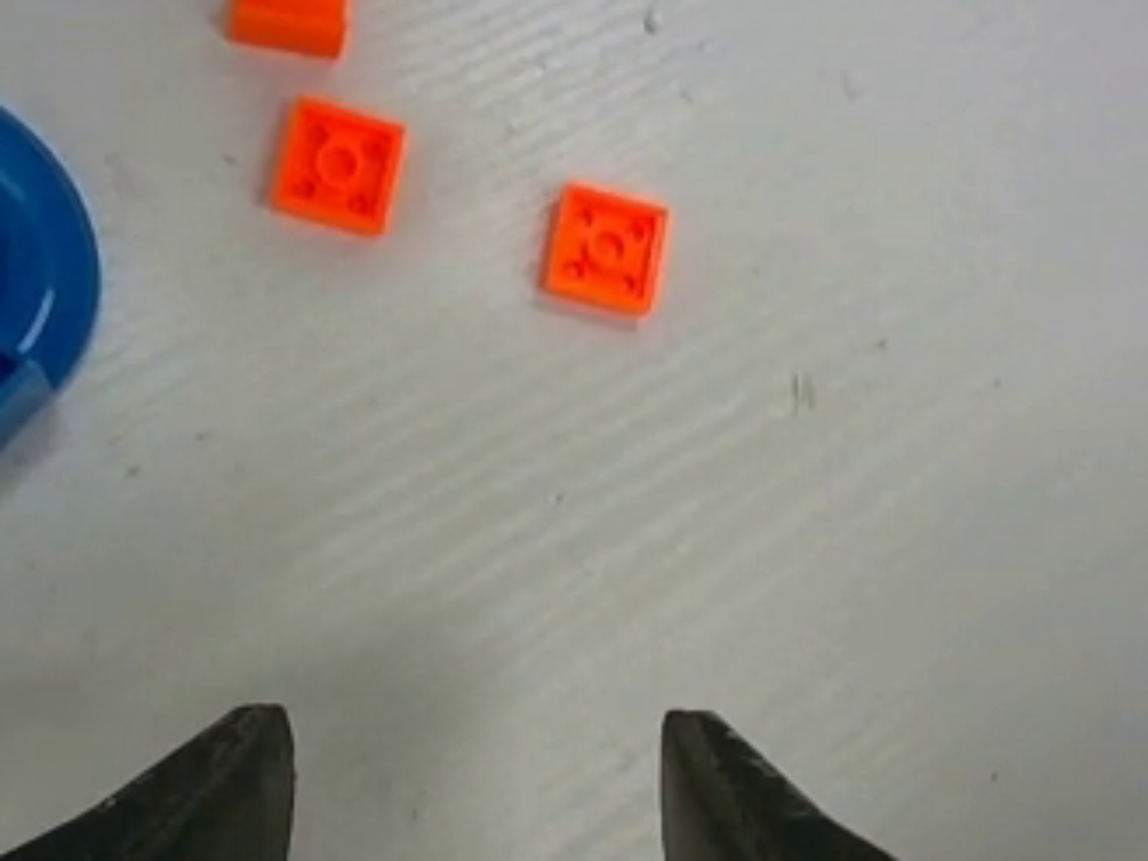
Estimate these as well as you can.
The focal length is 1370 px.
Q1. the orange brick at column 341, row 152 how wide
[A] 1.6 centimetres
[B] 6.3 centimetres
[C] 3.2 centimetres
A1. A

Q2. Find the depth of the orange brick at column 341, row 152.
[A] 55.5 centimetres
[B] 94.6 centimetres
[C] 19.1 centimetres
[D] 32.5 centimetres
A2. C

